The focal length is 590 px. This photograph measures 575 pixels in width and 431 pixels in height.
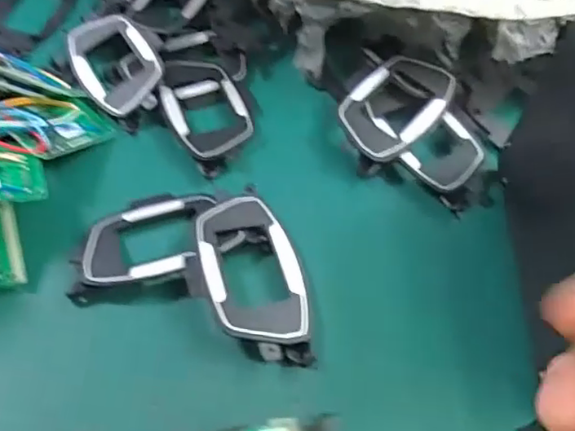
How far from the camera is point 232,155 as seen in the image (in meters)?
0.424

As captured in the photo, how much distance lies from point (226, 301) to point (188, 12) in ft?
0.840

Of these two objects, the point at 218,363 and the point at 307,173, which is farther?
the point at 307,173

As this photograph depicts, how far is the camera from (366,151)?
0.415 meters

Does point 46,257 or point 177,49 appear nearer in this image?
point 46,257

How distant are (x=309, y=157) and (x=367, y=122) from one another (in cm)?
4.9

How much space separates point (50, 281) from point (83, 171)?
3.35 inches

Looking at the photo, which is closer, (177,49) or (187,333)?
(187,333)

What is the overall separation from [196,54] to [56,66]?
0.113m

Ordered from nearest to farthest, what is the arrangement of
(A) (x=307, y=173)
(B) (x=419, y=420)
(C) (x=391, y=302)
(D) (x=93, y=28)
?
(B) (x=419, y=420) < (C) (x=391, y=302) < (A) (x=307, y=173) < (D) (x=93, y=28)

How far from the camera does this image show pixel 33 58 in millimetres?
461

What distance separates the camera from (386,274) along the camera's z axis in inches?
14.44

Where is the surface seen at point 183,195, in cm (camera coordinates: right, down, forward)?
(-7.1, -1.4, 40.0)

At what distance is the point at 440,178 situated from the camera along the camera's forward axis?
41.6 cm

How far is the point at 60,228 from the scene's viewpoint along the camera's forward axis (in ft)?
1.219

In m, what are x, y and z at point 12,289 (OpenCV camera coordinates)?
(-0.168, 0.045, 0.357)

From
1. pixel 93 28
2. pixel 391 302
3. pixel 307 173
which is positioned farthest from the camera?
pixel 93 28

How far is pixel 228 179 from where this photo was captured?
1.350 ft

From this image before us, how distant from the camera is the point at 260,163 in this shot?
1.396ft

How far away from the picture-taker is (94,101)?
43.8 centimetres

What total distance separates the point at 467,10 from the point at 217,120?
0.645 feet

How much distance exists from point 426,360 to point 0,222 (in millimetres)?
261

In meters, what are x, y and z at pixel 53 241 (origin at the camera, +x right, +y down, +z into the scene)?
(-0.147, 0.016, 0.366)
